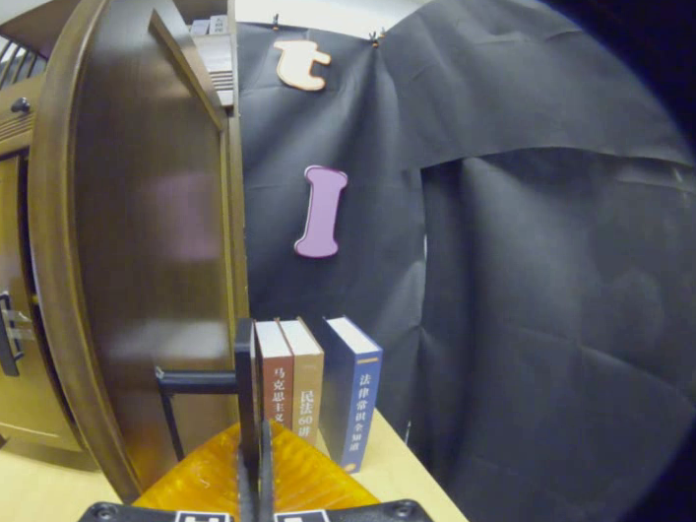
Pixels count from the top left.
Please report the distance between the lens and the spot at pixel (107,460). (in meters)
0.066 m.
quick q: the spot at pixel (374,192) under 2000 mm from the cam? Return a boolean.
True
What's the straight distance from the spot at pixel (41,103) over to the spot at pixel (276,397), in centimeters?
36.3 cm.
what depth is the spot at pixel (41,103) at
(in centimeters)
4.9 cm.
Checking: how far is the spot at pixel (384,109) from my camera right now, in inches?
42.9 in.
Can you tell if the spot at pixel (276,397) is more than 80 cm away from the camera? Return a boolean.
False
